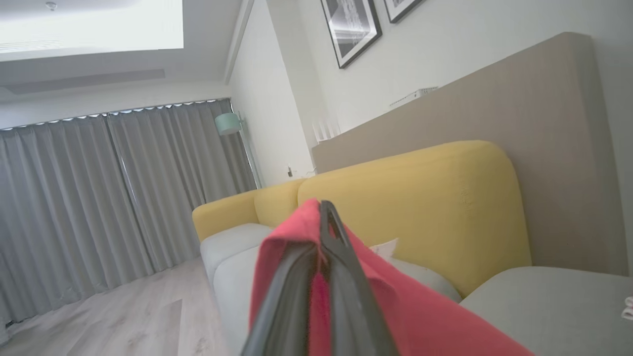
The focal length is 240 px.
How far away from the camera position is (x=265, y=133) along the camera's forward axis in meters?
2.636

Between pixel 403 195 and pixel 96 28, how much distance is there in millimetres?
3019

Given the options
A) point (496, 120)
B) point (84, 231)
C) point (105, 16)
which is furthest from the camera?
point (84, 231)

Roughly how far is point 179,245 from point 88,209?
1076 mm

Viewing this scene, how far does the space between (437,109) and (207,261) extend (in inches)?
65.16

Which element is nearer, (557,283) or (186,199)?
(557,283)

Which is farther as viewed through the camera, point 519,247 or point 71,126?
point 71,126

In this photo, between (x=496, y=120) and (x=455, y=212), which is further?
(x=496, y=120)

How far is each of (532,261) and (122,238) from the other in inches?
145.61

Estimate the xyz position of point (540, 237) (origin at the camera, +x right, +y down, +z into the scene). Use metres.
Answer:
(0.698, 0.149, 0.732)

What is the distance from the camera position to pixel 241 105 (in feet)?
10.312

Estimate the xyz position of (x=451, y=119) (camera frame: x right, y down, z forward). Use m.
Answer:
(0.495, -0.255, 0.879)

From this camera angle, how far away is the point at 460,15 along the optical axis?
3.313ft

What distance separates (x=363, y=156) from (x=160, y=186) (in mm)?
2824

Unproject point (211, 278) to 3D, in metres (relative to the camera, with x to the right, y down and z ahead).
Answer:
(-0.639, 0.544, 1.469)

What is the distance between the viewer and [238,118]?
10.060 feet

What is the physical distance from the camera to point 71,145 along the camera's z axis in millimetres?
2677

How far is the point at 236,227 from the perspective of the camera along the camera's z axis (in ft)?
8.034

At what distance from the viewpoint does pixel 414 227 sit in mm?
780

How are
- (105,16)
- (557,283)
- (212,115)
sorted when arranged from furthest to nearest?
(212,115) > (105,16) > (557,283)

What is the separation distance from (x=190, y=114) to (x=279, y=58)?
199.5 cm

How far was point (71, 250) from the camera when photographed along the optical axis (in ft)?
8.589

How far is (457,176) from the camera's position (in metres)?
0.652
